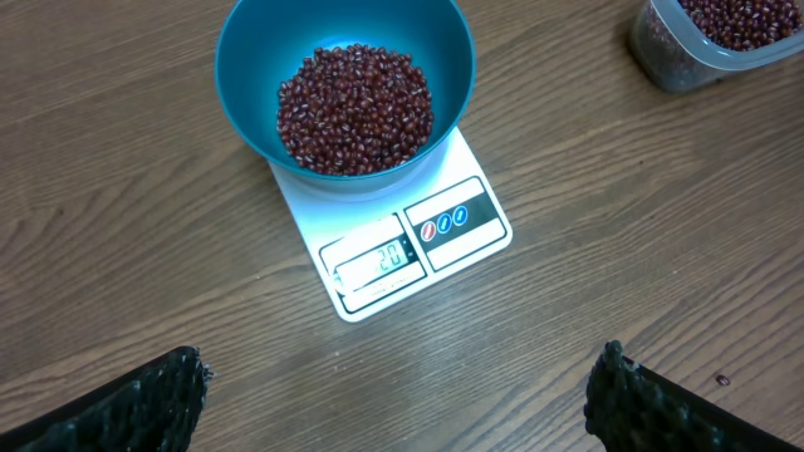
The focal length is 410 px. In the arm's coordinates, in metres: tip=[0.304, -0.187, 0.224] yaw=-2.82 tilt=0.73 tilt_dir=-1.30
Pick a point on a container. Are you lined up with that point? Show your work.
Container: at (685, 62)
Where the gripper would land, going straight down: (388, 349)
Offset right in the image ≈ 0.237 m
Offset up in the image ≈ 0.226 m
Image right, in the arm's axes = (cos(yaw), sin(yaw)) = (cos(-2.82), sin(-2.82)) = (-0.949, -0.316)
Image up, in the arm's axes = (-sin(yaw), cos(yaw)) = (0.316, -0.949)
Move = offset right × image right + offset up × image up = 0.237 × (-0.949, -0.316) + 0.226 × (0.316, -0.949) = (-0.153, -0.289) m
Goal = tip + move = (0.304, -0.187) + (-0.153, -0.289) = (0.151, -0.476) m
Distance to move = √((-0.153)² + (-0.289)²) = 0.327 m
Lined up (within 0.02 m)? 0.327 ≥ 0.02, so no
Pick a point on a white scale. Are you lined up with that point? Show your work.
White scale: at (395, 237)
Where the gripper would land, going straight down: (388, 349)
Offset right in the image ≈ 0.004 m
Offset up in the image ≈ 0.084 m
Image right, in the arm's axes = (cos(yaw), sin(yaw)) = (cos(-2.82), sin(-2.82)) = (-0.949, -0.316)
Image up, in the arm's axes = (-sin(yaw), cos(yaw)) = (0.316, -0.949)
Move = offset right × image right + offset up × image up = 0.004 × (-0.949, -0.316) + 0.084 × (0.316, -0.949) = (0.023, -0.081) m
Goal = tip + move = (0.304, -0.187) + (0.023, -0.081) = (0.327, -0.268) m
Distance to move = √(0.023² + (-0.081)²) = 0.084 m
Lined up (within 0.02 m)? 0.084 ≥ 0.02, so no
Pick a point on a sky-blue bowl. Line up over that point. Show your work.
Sky-blue bowl: at (274, 32)
Where the gripper would land, going straight down: (388, 349)
Offset right in the image ≈ -0.089 m
Offset up in the image ≈ 0.226 m
Image right, in the arm's axes = (cos(yaw), sin(yaw)) = (cos(-2.82), sin(-2.82)) = (-0.949, -0.316)
Image up, in the arm's axes = (-sin(yaw), cos(yaw)) = (0.316, -0.949)
Move = offset right × image right + offset up × image up = -0.089 × (-0.949, -0.316) + 0.226 × (0.316, -0.949) = (0.156, -0.186) m
Goal = tip + move = (0.304, -0.187) + (0.156, -0.186) = (0.460, -0.373) m
Distance to move = √(0.156² + (-0.186)²) = 0.243 m
Lined up before moving (within 0.02 m)? 0.243 ≥ 0.02, so no
